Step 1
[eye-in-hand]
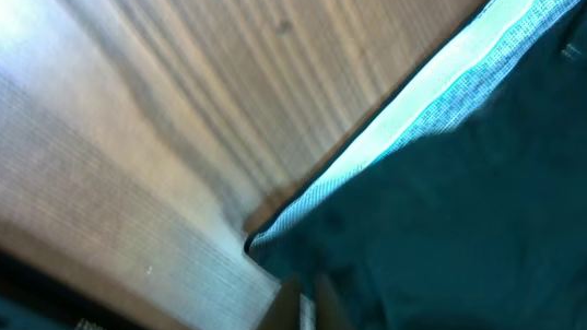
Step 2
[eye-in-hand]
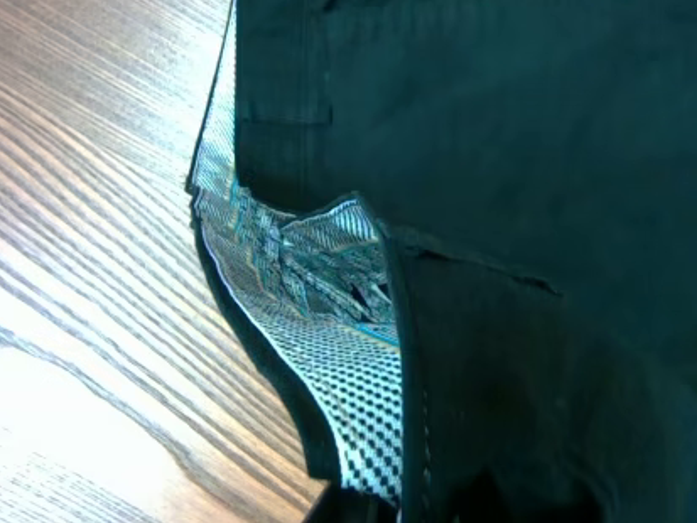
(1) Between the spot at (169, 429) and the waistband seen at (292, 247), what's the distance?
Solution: 0.120 m
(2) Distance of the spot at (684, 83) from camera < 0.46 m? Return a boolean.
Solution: True
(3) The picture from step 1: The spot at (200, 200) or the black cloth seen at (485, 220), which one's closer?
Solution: The spot at (200, 200)
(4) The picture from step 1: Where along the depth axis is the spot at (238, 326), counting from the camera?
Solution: 0.266 m
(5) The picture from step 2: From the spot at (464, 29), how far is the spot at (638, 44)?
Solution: 0.106 m
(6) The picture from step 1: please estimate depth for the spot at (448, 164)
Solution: 0.215 m
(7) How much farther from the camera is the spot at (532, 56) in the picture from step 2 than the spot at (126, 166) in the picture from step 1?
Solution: 0.120 m
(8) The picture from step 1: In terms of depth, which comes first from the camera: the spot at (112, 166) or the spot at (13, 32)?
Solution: The spot at (13, 32)
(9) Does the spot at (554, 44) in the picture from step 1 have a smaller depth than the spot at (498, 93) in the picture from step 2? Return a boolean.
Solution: True
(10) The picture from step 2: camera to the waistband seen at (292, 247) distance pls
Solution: 0.304 m
